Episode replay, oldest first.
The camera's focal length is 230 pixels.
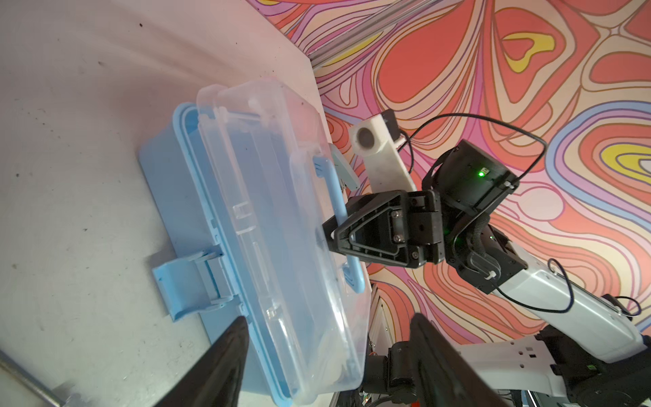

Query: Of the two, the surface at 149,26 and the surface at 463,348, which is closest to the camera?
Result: The surface at 149,26 is closer to the camera.
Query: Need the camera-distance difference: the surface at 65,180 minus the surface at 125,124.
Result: Something like -0.043 metres.
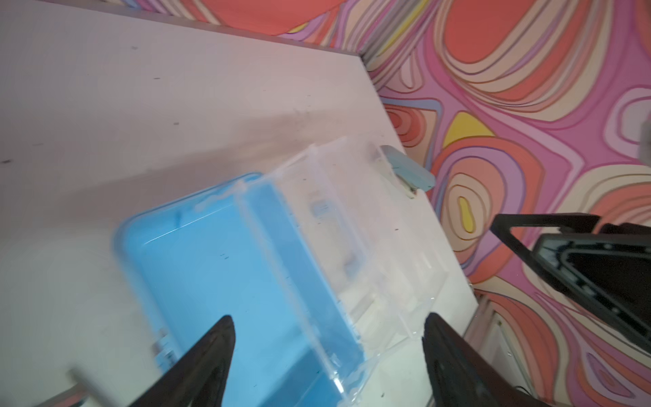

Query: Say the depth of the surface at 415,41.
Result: Somewhere near 0.601 metres.
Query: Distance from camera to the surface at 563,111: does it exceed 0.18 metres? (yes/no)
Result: yes
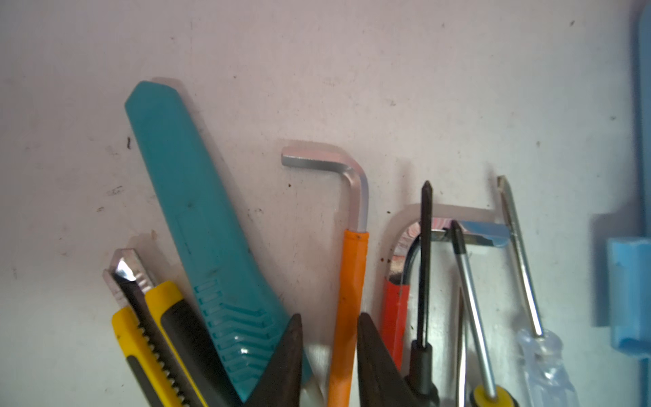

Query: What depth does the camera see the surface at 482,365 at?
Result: 0.102 metres.
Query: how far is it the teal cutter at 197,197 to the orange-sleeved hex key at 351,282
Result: Straight line: 0.076 metres.
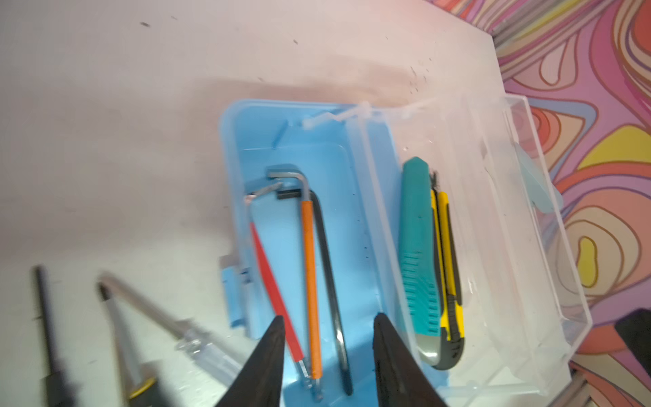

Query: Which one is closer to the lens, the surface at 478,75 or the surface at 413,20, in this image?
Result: The surface at 413,20 is nearer the lens.
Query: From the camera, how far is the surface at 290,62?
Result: Approximately 0.273 metres.
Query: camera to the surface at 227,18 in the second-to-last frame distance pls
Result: 0.106 metres.
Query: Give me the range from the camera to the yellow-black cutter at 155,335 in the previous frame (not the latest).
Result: About 0.105 metres from the camera.
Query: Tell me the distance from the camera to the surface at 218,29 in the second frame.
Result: 0.414 metres from the camera.
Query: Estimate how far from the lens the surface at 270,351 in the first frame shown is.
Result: Approximately 0.173 metres.
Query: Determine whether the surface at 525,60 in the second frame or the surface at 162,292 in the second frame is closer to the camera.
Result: The surface at 162,292 in the second frame is closer to the camera.
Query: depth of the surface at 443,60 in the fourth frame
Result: 0.430 metres or so.
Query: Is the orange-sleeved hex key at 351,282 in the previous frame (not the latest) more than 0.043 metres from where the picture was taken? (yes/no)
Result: yes
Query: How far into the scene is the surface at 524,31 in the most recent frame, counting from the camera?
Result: It's about 0.540 metres away.
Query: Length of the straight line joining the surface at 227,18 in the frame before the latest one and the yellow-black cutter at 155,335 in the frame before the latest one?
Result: They're about 0.142 metres apart.
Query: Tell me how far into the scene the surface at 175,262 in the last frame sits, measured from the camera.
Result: It's 0.189 metres away.
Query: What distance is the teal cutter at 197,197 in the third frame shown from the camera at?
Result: The camera is 0.098 metres from the teal cutter at 197,197 in the third frame shown.
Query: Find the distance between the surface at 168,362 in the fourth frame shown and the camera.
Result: Estimated at 0.176 metres.
